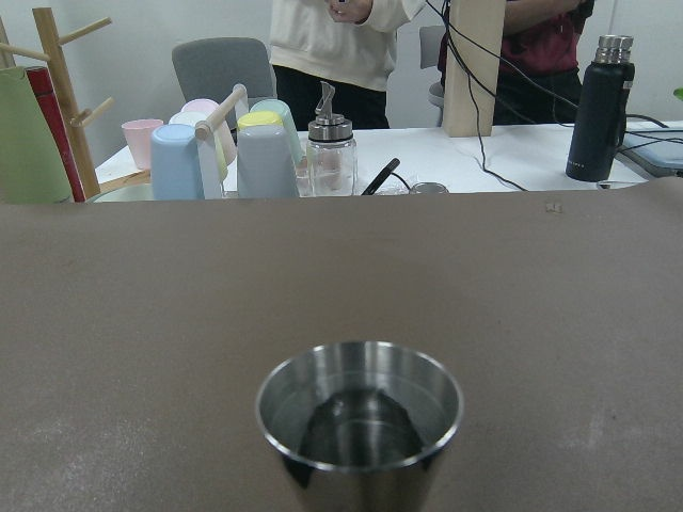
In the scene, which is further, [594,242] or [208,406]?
[594,242]

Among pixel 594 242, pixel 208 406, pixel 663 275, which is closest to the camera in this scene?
pixel 208 406

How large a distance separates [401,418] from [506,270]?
0.203 meters

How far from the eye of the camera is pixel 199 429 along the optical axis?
25.8 centimetres

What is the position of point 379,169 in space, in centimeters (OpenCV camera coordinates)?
(7.0, -16.9, 93.4)

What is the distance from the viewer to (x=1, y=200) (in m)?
0.577

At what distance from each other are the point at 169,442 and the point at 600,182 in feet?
2.650

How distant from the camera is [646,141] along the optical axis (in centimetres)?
94.6

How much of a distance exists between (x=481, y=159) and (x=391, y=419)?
82.4 centimetres

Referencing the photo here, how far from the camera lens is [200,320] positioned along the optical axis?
34.2 cm

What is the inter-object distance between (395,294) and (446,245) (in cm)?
9.1

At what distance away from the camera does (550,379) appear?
283 millimetres

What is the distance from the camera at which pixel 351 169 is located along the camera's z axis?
0.589m

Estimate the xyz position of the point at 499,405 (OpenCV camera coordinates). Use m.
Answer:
(0.085, 0.079, 0.266)

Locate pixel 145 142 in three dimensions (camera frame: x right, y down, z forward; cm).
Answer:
(-36.4, -21.6, 92.0)

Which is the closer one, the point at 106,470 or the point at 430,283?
the point at 106,470

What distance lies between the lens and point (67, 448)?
24.9 centimetres

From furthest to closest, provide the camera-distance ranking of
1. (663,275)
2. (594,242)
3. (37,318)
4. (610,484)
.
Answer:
(594,242) > (663,275) > (37,318) > (610,484)

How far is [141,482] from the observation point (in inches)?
9.09

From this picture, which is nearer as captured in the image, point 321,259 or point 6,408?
point 6,408

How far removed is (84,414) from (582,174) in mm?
826

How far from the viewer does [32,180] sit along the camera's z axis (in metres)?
0.567

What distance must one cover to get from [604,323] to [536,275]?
0.067 m
